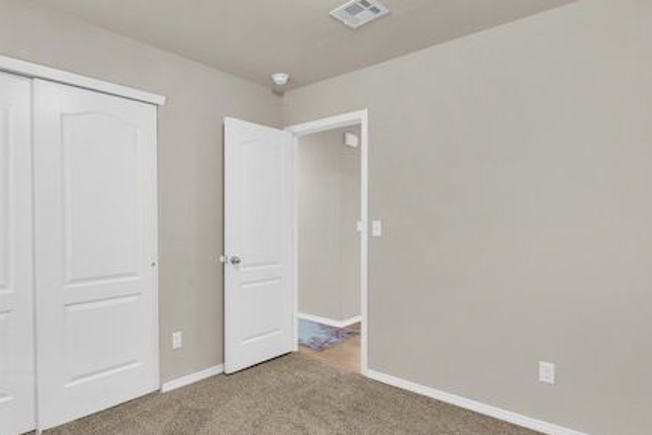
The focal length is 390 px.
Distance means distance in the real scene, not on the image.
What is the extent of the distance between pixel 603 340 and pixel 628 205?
29.9 inches

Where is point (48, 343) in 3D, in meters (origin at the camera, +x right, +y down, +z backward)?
(-1.67, 0.76, -2.18)

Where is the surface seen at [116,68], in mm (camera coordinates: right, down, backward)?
(-1424, -1008, -2538)

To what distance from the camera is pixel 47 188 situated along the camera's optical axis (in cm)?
219

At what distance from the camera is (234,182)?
10.6ft

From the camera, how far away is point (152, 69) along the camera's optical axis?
2744 mm

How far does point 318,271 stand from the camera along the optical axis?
507 centimetres

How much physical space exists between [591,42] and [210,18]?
2.21 metres

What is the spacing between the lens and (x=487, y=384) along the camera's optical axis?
8.94 feet

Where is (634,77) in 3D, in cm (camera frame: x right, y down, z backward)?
(162, -74, -232)

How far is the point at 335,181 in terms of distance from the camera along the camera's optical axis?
5.03 meters

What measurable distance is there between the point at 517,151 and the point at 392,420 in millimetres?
1885

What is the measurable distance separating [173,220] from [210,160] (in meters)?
0.60

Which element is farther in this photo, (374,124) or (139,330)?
(374,124)

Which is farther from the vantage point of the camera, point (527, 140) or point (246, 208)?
point (246, 208)

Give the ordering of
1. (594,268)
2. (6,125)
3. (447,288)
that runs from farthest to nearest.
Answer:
(447,288)
(594,268)
(6,125)

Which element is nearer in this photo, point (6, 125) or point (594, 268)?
point (6, 125)

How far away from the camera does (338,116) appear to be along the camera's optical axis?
3472 mm

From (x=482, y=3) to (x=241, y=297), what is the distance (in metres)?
2.64

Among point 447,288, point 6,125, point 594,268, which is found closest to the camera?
point 6,125

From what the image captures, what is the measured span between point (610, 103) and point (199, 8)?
238 centimetres

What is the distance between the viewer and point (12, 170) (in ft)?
6.75

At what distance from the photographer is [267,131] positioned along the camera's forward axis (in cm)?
350
